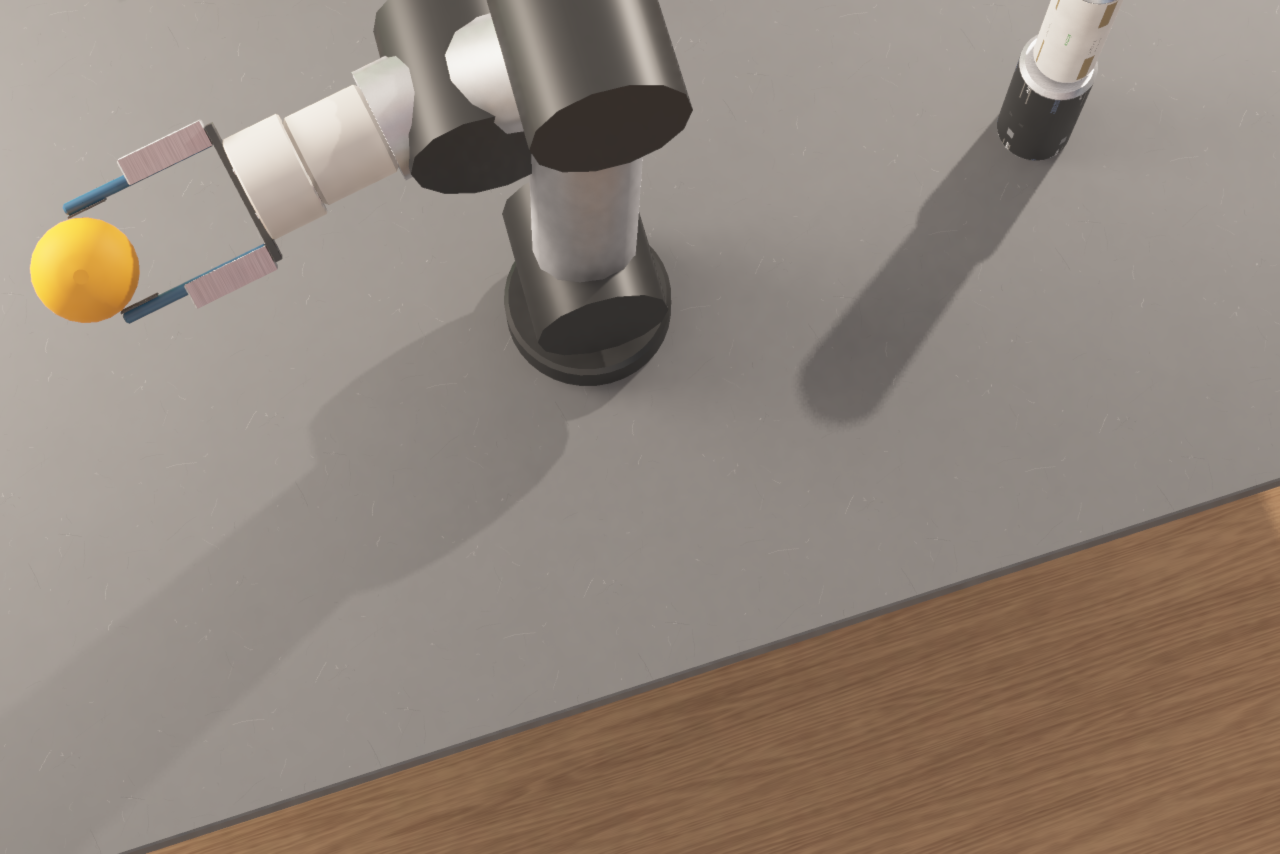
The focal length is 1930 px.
How far would I have to move to get from the can at (1040, 109) to pixel (1266, 471) in a straight line? (in m) Return JSON. -> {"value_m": 0.36}
Between pixel (496, 219) and pixel (359, 59), how far is it? (in m) Return JSON. -> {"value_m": 0.21}
I want to know how far pixel (496, 219) is from the camera. (in m) Return JSON. -> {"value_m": 1.72}
Which is farther away in this picture, the can at (1040, 109) or pixel (337, 193)? Return JSON. -> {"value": "can at (1040, 109)"}
Is pixel (359, 59) in excess of 4 m from the lens? Return JSON. -> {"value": false}
Which object has the greater depth, pixel (80, 289) or pixel (545, 373)? Return JSON. -> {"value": "pixel (545, 373)"}
